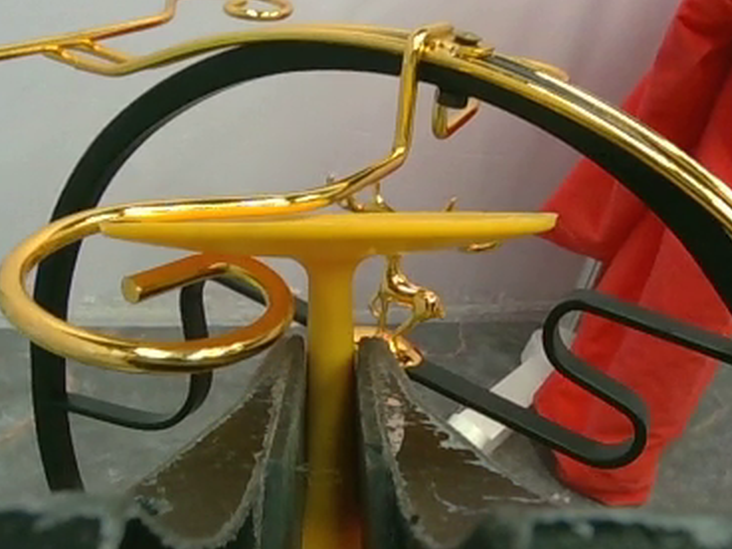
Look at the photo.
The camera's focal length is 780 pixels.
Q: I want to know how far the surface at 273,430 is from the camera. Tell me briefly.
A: About 9.9 cm.
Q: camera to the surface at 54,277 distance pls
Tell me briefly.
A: The camera is 27.3 cm from the surface at 54,277.
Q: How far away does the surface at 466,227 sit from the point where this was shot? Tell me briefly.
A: I'd estimate 12.0 cm.
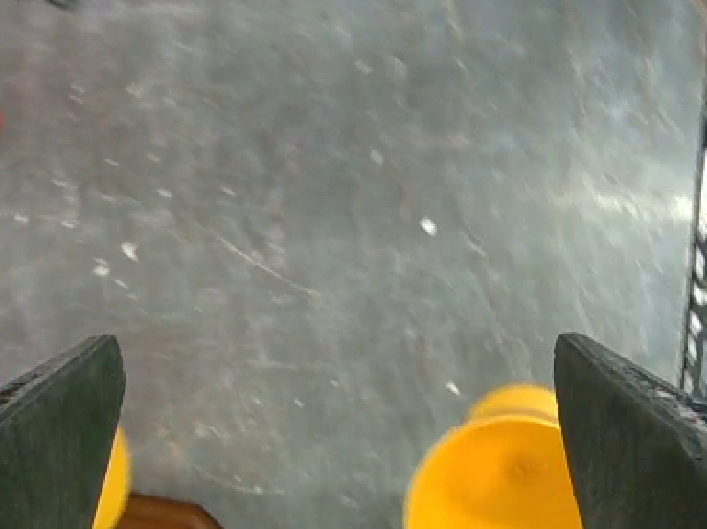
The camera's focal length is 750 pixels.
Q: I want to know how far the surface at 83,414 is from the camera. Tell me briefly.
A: About 12.5 cm.
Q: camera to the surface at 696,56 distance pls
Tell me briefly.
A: The camera is 43.0 cm from the surface at 696,56.
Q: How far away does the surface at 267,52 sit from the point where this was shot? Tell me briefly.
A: I'd estimate 49.1 cm.
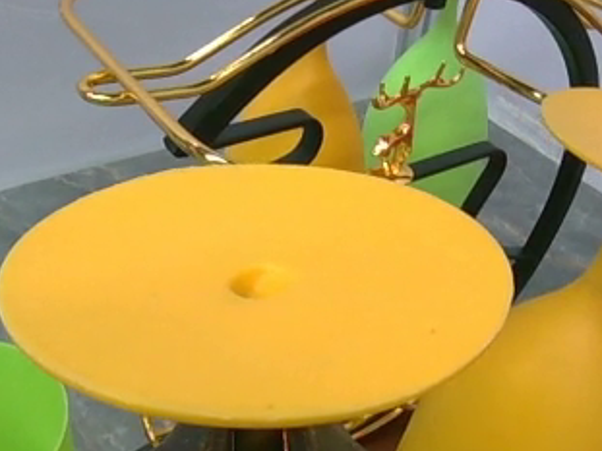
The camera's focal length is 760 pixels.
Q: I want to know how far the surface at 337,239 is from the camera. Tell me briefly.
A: About 12.0 cm.
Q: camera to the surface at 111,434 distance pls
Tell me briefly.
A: The camera is 45.0 cm from the surface at 111,434.
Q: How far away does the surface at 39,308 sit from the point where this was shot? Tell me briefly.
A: I'd estimate 10.0 cm.
